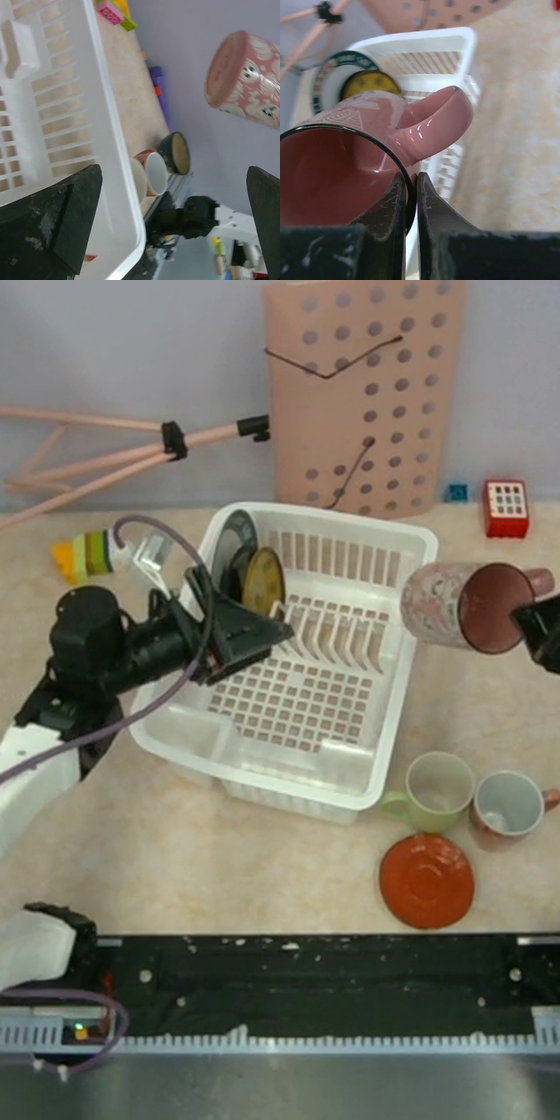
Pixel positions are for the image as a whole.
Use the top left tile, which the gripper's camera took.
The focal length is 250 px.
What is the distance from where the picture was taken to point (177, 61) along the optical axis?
0.786 metres

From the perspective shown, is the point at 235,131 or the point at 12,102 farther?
the point at 235,131

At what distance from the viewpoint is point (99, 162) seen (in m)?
0.329

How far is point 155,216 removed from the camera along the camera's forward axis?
0.615m

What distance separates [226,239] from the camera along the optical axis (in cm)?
107.4

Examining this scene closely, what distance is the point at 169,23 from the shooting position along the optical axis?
750 mm

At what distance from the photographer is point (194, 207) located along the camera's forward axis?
0.557m

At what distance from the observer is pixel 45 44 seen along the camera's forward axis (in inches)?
13.65

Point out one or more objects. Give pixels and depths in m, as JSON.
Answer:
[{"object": "mug", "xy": [271, 82], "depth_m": 0.224}]

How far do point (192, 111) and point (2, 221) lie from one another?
792 mm

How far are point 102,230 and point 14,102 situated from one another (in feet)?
0.686

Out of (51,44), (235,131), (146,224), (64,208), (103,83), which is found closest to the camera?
(64,208)

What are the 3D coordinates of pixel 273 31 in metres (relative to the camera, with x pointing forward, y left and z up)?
(0.636, -0.359, 0.293)

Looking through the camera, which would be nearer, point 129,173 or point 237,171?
point 129,173

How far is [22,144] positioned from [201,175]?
678 mm

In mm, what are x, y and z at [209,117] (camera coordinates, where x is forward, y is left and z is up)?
(810, -230, 74)

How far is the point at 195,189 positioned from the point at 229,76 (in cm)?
73.6

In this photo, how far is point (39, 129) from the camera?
368 millimetres
